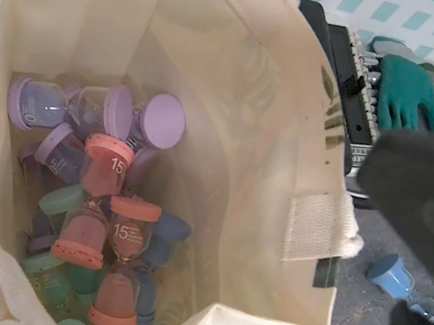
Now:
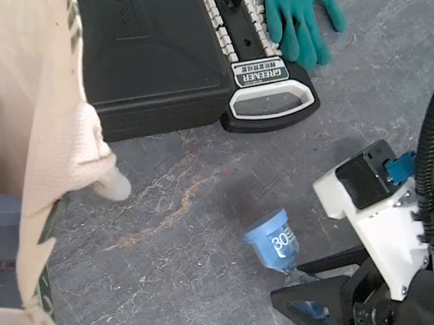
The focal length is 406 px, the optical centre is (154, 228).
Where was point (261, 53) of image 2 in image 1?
[368, 140]
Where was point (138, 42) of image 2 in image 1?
hidden
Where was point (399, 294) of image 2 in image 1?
out of view
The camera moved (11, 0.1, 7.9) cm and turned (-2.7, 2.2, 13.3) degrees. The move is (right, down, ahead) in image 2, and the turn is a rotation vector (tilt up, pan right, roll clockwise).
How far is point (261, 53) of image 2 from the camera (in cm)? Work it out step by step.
Match in image 1: (368, 140)
Lens distortion: small, but non-square pixels can throw off triangulation
Depth by eye ≈ 46.8 cm
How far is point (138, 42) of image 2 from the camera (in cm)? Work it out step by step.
Match in image 1: hidden, so can't triangulate
Depth by eye ≈ 40.9 cm
